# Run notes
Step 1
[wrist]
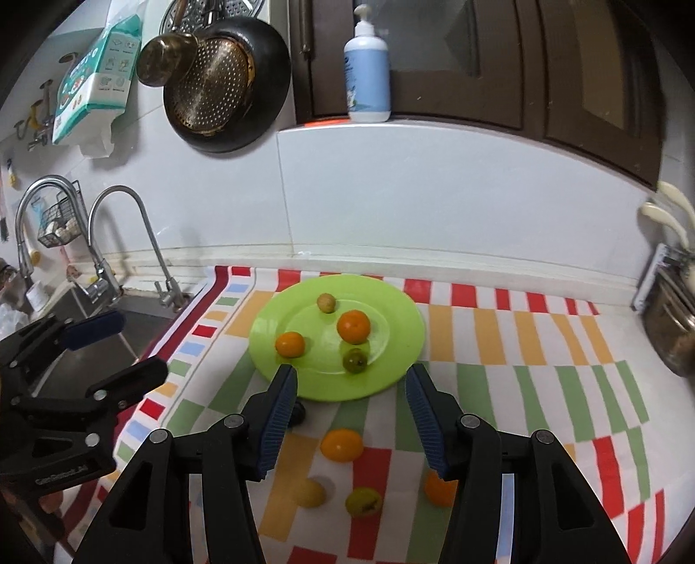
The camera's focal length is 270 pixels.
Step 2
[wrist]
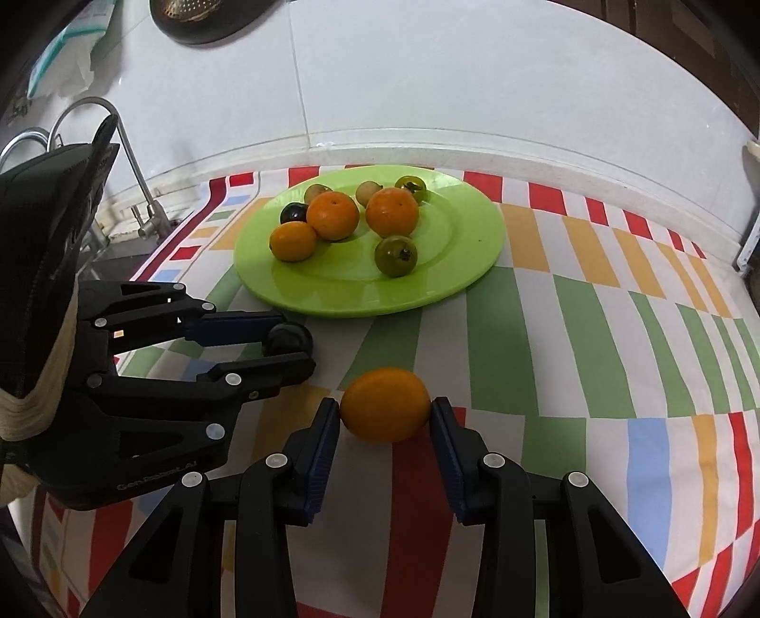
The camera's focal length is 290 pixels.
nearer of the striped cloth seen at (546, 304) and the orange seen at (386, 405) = the orange
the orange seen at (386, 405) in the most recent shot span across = 36 millimeters
